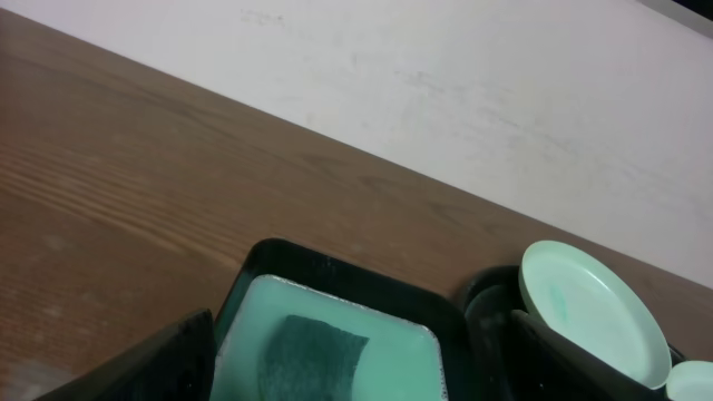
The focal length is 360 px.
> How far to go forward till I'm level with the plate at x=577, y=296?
Measured along the approach axis, the fingertips are short of the plate at x=577, y=296 by 276 mm.
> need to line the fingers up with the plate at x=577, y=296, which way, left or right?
Relative to the end effector, the plate at x=577, y=296 falls on the right.
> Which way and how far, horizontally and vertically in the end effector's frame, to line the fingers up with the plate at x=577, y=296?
In the gripper's own frame, pointing the fingers straight at the plate at x=577, y=296 calls for a shift of 270 mm to the right and 230 mm down.
